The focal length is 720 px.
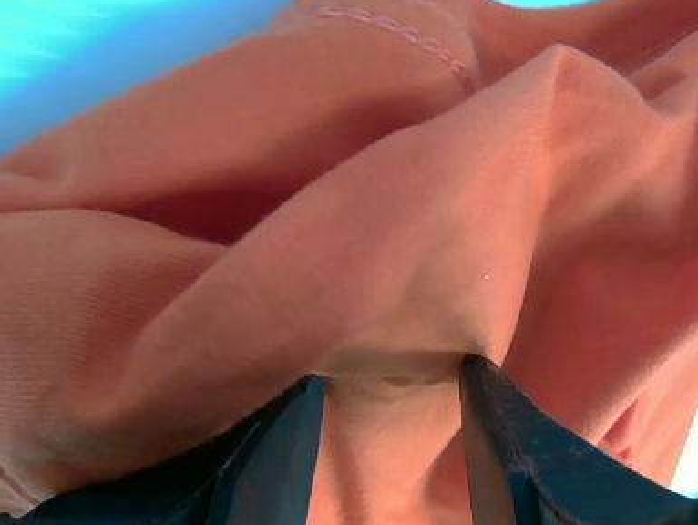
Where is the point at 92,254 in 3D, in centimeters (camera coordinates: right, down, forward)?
(-3.6, -0.1, 10.5)

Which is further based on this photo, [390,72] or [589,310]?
[589,310]

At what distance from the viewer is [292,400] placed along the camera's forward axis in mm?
124

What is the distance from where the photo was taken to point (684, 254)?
0.615 feet

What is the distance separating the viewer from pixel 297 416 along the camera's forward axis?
12.8cm

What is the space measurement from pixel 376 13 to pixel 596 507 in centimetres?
9.1

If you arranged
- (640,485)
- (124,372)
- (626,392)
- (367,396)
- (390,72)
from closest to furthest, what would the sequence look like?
(640,485) → (124,372) → (390,72) → (367,396) → (626,392)

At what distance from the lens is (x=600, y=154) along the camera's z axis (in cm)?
16.2

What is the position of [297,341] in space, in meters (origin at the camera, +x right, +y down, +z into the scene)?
(-0.008, 0.012, 0.111)

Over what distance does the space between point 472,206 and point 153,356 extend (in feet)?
0.20

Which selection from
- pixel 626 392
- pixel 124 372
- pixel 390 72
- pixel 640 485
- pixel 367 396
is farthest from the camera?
pixel 626 392

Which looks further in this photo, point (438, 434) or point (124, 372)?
point (438, 434)

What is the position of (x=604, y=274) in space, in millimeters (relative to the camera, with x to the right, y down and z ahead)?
(68, 3, 186)

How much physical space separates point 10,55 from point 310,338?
0.203 feet

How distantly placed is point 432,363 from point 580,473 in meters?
0.07

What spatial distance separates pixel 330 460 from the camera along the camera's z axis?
0.546 feet

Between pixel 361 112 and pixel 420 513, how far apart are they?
107 mm

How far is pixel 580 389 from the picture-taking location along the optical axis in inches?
7.28

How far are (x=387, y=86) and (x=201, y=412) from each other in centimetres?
6.4

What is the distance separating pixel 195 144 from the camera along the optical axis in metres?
0.12

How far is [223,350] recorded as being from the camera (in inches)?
4.13

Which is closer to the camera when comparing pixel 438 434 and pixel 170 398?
pixel 170 398

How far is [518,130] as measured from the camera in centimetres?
13.3
